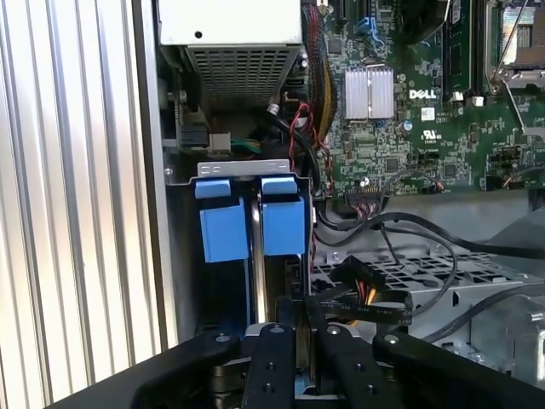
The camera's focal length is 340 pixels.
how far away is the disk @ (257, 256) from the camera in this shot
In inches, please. The camera is separated from the disk @ (257, 256) by 6.8 in.
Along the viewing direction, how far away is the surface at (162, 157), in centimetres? The range from the camera to the surface at (162, 157) is 14.9 cm.
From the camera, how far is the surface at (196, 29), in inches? The distance from the camera to the surface at (196, 29) is 5.7 in.
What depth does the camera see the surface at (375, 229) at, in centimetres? The surface at (375, 229) has a depth from the camera of 31.4 cm.
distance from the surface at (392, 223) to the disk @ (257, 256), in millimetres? Going straight from the surface at (392, 223) to the disk @ (257, 256) covers 202 mm.
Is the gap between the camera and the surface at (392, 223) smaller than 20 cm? No
